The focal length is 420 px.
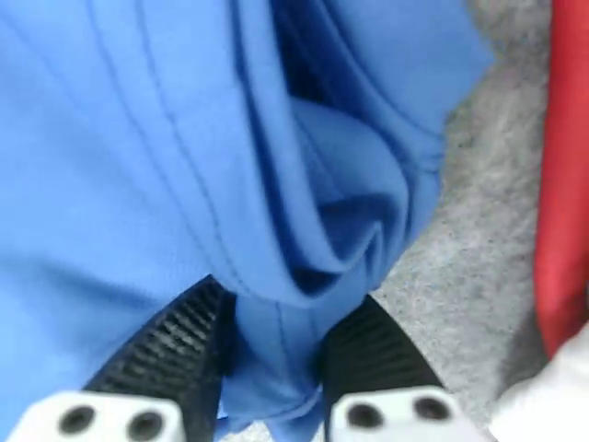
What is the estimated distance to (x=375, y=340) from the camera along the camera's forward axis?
99 mm

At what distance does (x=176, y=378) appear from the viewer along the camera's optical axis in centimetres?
8.4

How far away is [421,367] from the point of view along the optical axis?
89mm

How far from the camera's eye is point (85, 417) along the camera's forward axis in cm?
7.4

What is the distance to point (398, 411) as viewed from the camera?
7.6 cm

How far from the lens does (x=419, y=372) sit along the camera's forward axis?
0.289ft

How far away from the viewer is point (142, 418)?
0.073 metres

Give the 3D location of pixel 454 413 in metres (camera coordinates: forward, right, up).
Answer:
(0.075, 0.029, -0.035)

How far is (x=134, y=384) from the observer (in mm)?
82

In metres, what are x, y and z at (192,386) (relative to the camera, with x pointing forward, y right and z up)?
(0.082, -0.019, -0.033)

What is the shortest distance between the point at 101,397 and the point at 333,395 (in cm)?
4.3

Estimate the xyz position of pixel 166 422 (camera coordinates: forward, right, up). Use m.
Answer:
(0.072, -0.021, -0.035)

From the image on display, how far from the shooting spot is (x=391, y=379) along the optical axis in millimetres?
86
